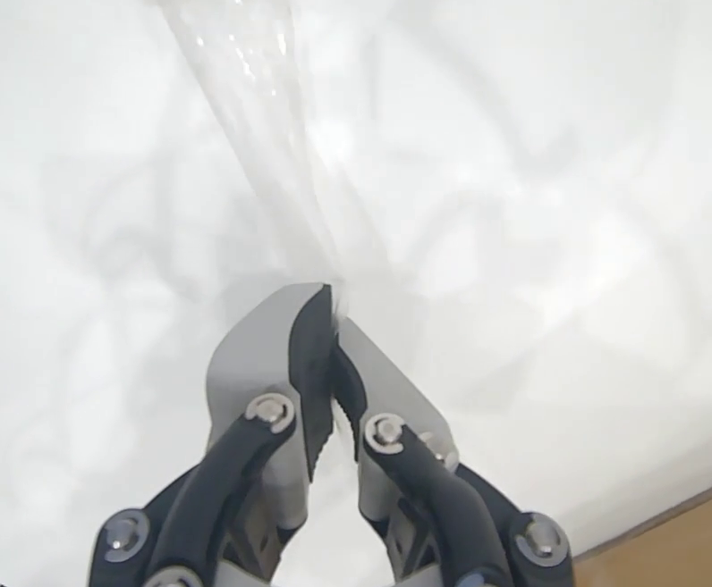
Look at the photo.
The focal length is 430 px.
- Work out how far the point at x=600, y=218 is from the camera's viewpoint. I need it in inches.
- Looks like 5 in.
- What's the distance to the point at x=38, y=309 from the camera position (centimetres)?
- I'd say 15 cm.
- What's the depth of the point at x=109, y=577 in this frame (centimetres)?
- I'd say 6 cm.
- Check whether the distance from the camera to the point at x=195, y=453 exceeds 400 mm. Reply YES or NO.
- NO.
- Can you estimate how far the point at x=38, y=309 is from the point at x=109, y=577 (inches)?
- Around 5 in, point to point.
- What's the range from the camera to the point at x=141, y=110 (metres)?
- Estimated at 0.12 m.
